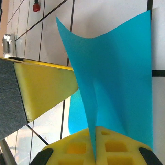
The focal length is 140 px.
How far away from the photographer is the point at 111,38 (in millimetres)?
107

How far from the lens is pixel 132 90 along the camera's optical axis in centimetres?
9.1

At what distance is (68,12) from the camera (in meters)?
0.176

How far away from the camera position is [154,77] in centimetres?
8.3

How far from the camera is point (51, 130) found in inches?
7.42

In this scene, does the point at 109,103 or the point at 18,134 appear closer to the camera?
the point at 109,103

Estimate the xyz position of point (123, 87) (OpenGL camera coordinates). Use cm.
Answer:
(3.0, -0.3, -9.7)

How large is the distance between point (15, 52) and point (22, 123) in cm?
36.4

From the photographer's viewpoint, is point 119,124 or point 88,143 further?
point 119,124

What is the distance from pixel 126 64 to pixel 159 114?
0.039 metres

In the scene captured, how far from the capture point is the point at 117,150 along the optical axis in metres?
0.070

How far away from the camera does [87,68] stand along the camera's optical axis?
116 millimetres

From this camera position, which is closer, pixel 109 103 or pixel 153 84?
pixel 153 84

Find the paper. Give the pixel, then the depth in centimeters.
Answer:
(119, 79), 9.9 centimeters

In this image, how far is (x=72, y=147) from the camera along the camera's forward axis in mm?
72

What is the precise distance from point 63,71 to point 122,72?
4.2 cm

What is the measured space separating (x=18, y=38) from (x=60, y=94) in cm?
36.5

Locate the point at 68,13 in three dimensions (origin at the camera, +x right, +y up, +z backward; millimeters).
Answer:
(-18, 89, -177)
